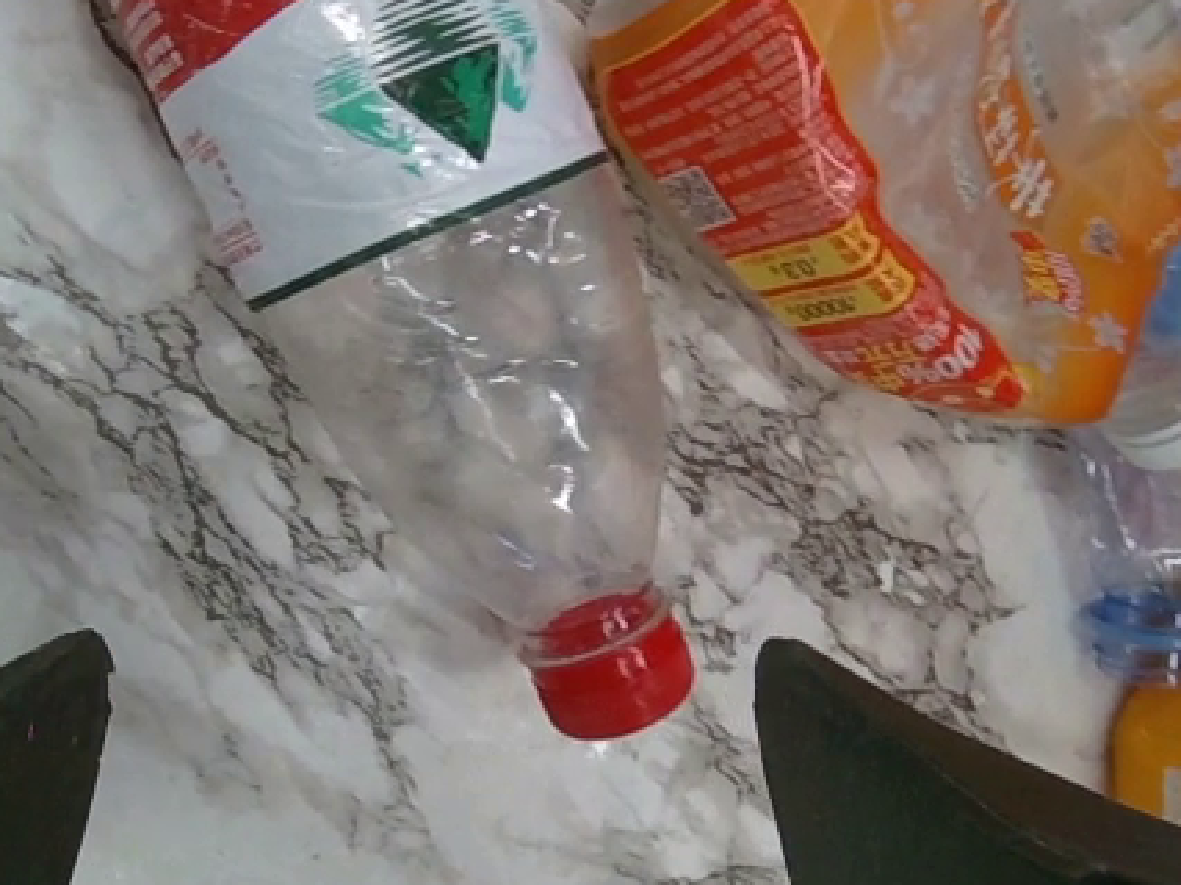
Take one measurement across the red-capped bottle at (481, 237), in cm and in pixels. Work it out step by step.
True span ≈ 6.5 cm
Edge pixels: (261, 321), (615, 187)
Span in the image = √((615 − 261)² + (321 − 187)²) = 379 px
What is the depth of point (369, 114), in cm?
16.5
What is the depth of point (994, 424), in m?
0.310
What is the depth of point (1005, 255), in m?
0.240
